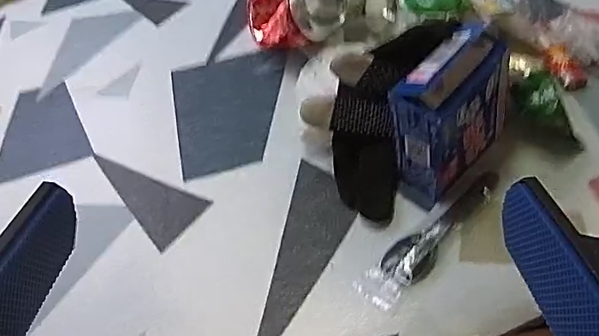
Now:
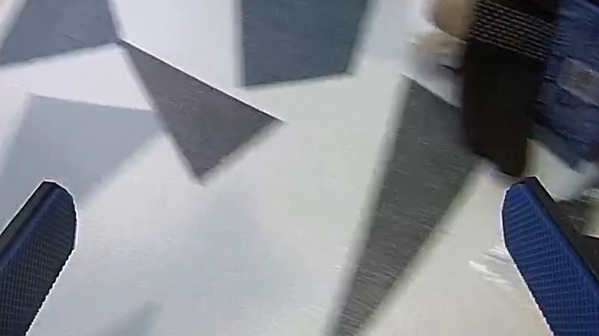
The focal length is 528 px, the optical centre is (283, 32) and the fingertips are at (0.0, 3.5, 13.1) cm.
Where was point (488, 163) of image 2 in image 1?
[360, 215]
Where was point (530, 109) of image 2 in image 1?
[393, 172]
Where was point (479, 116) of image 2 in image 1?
[347, 184]
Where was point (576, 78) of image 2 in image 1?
[413, 149]
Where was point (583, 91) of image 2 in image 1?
[418, 158]
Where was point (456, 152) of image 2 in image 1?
[339, 209]
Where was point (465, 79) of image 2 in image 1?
[334, 158]
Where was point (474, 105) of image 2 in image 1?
[342, 176]
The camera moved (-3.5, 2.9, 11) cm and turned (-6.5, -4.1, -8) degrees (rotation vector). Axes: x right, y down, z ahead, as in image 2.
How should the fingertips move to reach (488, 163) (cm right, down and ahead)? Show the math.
Match in image 1: (360, 215)
Lens distortion: too large to triangulate
Depth ≈ 23.1 cm
Right of the camera ≈ 9.7 cm
Down from the camera ≈ 6.2 cm
Offset = (right, down, depth) − fingertips = (9.7, 6.2, 23.1) − (0.0, 3.5, 13.1) = (9.7, 2.7, 10.0) cm
Is that point where the fingertips would close? no
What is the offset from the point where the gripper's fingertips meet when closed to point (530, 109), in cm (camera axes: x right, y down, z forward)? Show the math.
Match in image 1: (393, 172)
Lens distortion: too large to triangulate
Depth ≈ 23.5 cm
Right of the camera ≈ 12.0 cm
Down from the camera ≈ 3.8 cm
Offset = (right, down, depth) − fingertips = (12.0, 3.8, 23.5) − (0.0, 3.5, 13.1) = (12.0, 0.3, 10.4) cm
Is that point where the fingertips would close? no
